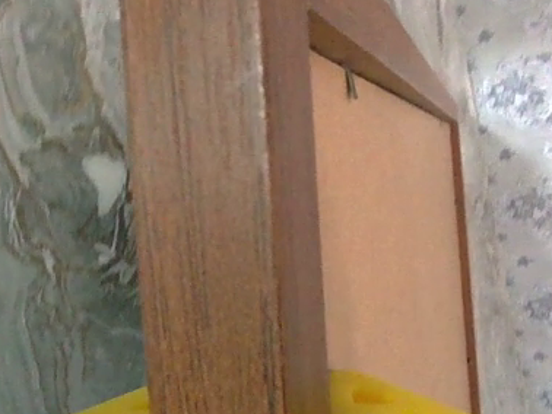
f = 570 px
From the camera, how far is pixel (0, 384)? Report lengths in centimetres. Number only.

17.6

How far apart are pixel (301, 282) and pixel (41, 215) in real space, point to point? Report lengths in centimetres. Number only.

15.1

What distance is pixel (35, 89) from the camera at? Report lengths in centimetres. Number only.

18.6

